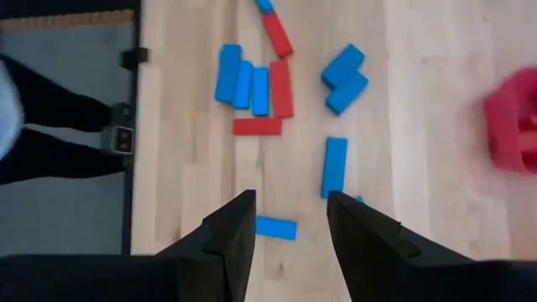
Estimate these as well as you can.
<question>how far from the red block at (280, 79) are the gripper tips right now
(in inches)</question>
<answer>About 13.4 inches</answer>
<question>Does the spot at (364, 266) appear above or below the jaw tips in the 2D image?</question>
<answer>Below</answer>
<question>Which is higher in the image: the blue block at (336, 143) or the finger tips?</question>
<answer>The blue block at (336, 143)</answer>
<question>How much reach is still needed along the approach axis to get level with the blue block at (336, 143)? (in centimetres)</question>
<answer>About 27.5 centimetres</answer>
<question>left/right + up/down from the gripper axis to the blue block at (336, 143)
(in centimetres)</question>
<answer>8.5 centimetres right, 7.1 centimetres down</answer>
